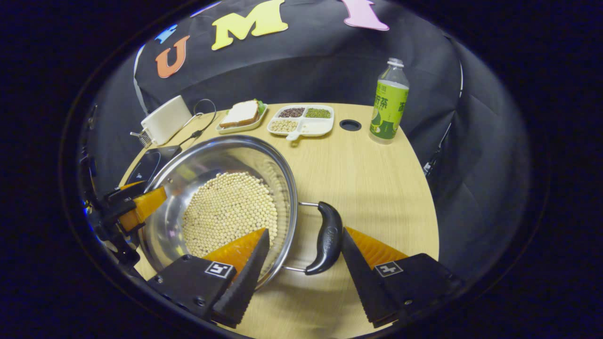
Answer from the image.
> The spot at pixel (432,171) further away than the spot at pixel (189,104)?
Yep.
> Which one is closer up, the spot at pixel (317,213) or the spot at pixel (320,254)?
The spot at pixel (320,254).
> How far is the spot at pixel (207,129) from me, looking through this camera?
It's 0.433 m away.
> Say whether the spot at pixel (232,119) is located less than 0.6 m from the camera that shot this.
Yep.
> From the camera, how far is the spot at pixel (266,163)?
0.209 m.
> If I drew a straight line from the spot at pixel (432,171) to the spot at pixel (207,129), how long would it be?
roughly 1.162 m
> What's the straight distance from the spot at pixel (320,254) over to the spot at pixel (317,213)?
Roughly 0.097 m in a straight line.
